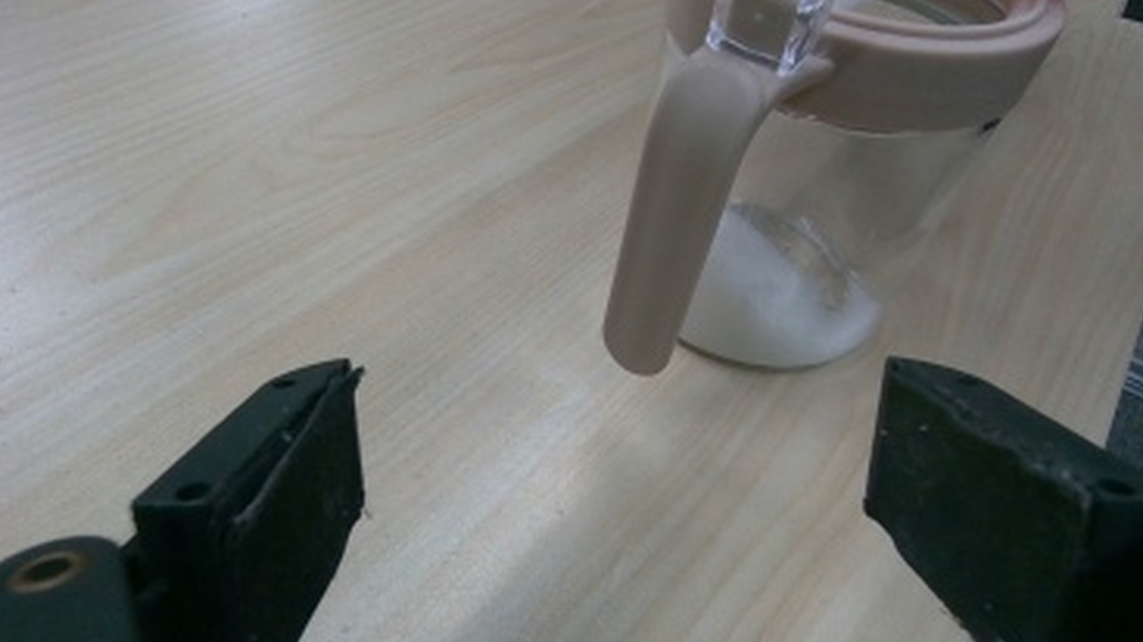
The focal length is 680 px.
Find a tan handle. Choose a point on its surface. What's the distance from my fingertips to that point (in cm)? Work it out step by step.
Where the fingertips would meet: pixel (625, 385), depth ~ 11.2 cm
Tan handle: pixel (720, 91), depth ~ 11.2 cm
Ahead = object depth - fingertip depth = 11.2 - 11.2 = 0.0 cm
Right of the fingertips ~ 1.6 cm
Down from the fingertips ~ -4.9 cm
Distance = sqrt(ahead**2 + right**2 + down**2) = sqrt(0.0**2 + 1.6**2 + (-4.9)**2) = 5.2 cm
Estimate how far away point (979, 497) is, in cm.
7.5
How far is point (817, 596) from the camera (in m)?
0.145
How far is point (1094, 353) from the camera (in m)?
0.203
